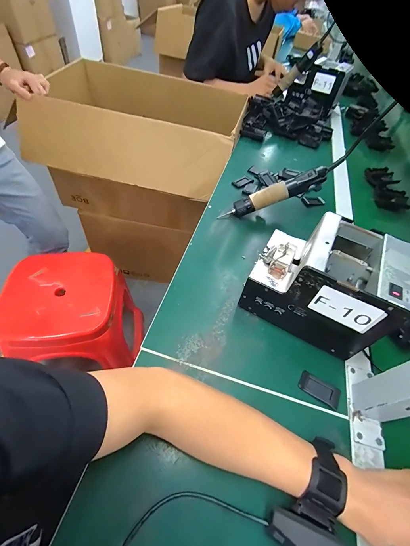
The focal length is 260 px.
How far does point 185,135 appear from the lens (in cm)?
73.7

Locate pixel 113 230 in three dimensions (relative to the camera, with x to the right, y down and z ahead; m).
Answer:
(-0.398, -0.186, 1.119)

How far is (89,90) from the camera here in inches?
40.38

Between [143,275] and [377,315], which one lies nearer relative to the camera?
[377,315]

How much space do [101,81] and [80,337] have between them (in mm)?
980

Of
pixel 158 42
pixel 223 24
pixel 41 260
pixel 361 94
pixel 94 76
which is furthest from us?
pixel 158 42

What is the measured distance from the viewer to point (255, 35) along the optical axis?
100.5 cm

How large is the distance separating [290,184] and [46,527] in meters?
0.611

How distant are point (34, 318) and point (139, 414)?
1.908 feet

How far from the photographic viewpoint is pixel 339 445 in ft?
1.062

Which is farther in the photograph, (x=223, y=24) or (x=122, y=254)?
(x=122, y=254)

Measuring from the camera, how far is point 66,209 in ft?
3.270

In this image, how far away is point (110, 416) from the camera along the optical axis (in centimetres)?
21.8

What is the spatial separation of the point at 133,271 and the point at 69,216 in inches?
14.51

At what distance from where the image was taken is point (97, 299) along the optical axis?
71.6 cm

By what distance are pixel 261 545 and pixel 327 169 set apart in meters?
0.591

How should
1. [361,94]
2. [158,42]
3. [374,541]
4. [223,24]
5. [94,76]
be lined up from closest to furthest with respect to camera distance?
[374,541]
[223,24]
[94,76]
[361,94]
[158,42]

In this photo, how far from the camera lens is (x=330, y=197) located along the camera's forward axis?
0.660 m

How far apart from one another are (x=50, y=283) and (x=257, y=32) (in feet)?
3.937

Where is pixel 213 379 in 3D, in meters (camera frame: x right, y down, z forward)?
(0.012, 0.147, 0.353)

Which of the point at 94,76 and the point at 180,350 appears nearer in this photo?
the point at 180,350

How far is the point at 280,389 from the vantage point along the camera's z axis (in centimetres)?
35.3

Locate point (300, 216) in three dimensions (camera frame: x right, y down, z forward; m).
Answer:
(0.234, -0.140, 0.628)
